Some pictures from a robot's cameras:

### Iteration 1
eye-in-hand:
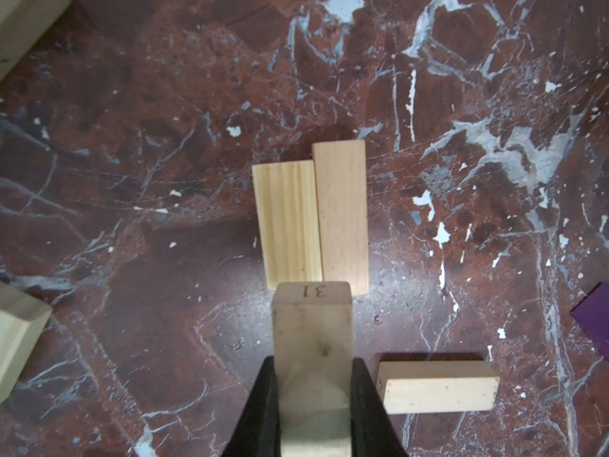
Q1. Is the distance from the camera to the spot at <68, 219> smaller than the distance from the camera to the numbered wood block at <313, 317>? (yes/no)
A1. no

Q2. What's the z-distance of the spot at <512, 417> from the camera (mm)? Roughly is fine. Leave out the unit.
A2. 181

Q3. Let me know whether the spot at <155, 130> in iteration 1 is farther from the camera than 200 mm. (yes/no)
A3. no


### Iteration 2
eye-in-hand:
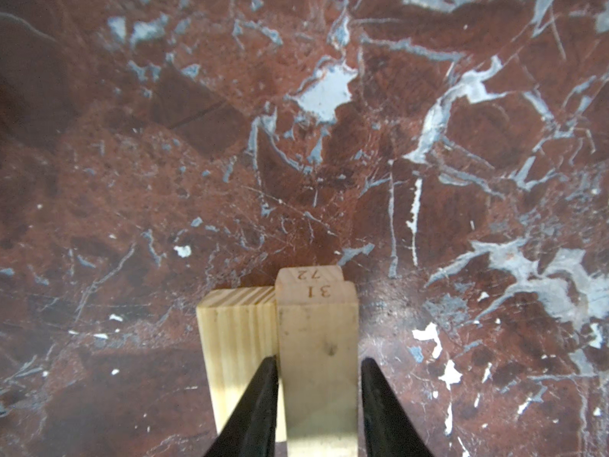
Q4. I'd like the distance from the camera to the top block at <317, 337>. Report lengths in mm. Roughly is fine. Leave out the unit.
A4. 79

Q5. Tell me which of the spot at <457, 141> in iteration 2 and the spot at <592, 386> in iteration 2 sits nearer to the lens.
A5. spot at <457, 141> in iteration 2

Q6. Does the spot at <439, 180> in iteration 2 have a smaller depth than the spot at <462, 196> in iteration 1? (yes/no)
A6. yes

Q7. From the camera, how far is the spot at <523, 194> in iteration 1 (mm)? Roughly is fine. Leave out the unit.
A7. 144

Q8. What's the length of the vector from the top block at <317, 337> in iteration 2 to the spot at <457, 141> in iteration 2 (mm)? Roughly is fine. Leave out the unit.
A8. 81

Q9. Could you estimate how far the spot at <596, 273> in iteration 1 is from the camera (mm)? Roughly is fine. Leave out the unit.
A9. 158

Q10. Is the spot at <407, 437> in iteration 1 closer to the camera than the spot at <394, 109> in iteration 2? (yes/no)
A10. no

